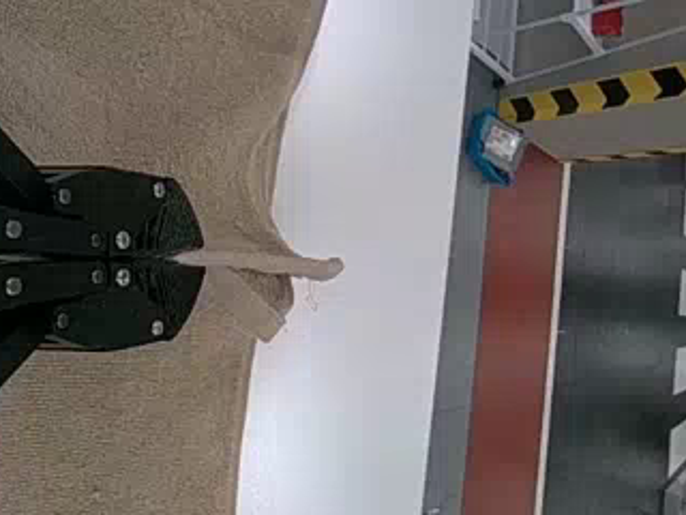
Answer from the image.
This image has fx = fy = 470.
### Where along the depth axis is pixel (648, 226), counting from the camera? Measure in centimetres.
Around 424 cm.

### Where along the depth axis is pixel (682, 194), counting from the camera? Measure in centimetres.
Around 528 cm.

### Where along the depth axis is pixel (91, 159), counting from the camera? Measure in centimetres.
Around 25 cm.

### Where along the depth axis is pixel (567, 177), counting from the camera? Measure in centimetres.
Around 282 cm.

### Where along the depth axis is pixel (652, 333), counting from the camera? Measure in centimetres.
Around 444 cm.

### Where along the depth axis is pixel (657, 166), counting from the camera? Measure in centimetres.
Around 439 cm.

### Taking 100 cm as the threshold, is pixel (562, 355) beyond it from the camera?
yes

